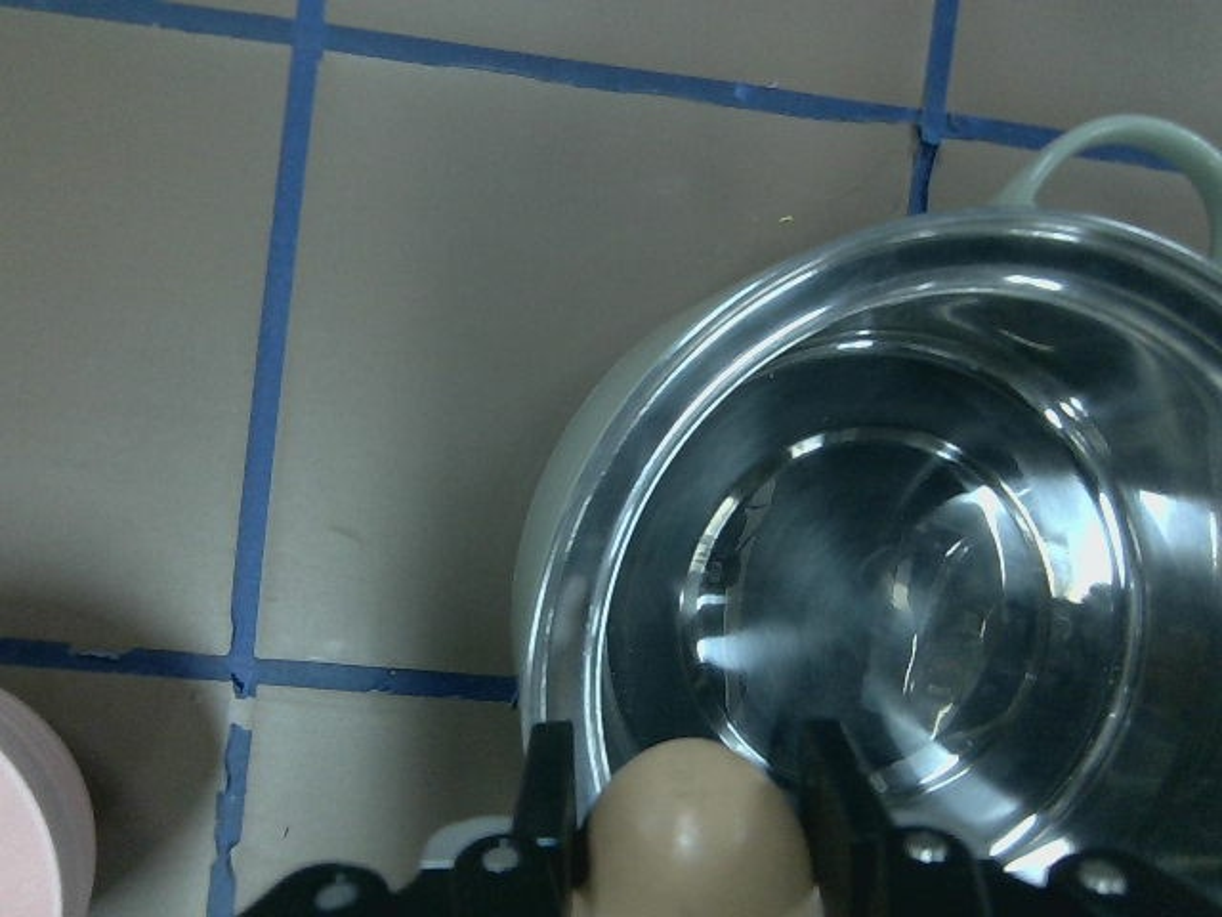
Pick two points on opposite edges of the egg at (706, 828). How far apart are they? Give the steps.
Actual size: about 3.6 cm
Endpoints: (587, 828), (800, 828)
Apparent size = 800 - 587 = 213 px
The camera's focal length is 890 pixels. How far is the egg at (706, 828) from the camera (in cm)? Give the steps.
Distance from the camera = focal length * actual size / apparent size = 890 * 3.6 / 213 = 15.0 cm
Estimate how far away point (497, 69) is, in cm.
33.9
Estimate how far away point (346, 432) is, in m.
0.336
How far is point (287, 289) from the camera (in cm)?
33.3
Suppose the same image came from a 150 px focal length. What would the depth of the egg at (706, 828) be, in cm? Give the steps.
Distance from the camera = focal length * actual size / apparent size = 150 * 3.6 / 213 = 2.5 cm
